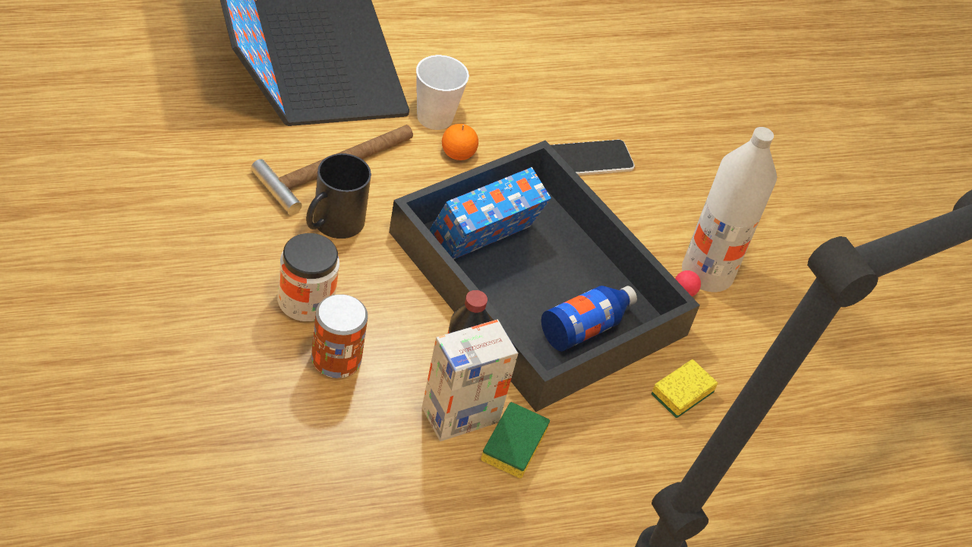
Quick one: depth of the box at pixel [490, 213]?
A: 2.3 m
B: 4.7 m

A

Quick one: depth of the hammer at pixel [310, 171]?
A: 1.6 m
B: 3.4 m
C: 2.4 m

C

Quick one: depth of the sponge at pixel [684, 388]?
A: 2.2 m
B: 4.1 m

A

Quick one: depth of the surface at [780, 285]?
A: 2.4 m
B: 4.5 m

A

Quick one: depth of the surface at [695, 524]?
A: 2.8 m
B: 1.3 m
C: 0.9 m
D: 1.9 m

D

Quick one: depth of the surface at [575, 307]?
A: 2.2 m
B: 4.8 m
C: 10.3 m

A

Let me know the depth of the surface at [704, 426].
A: 1.2 m
B: 2.2 m
C: 3.8 m
D: 0.7 m

B

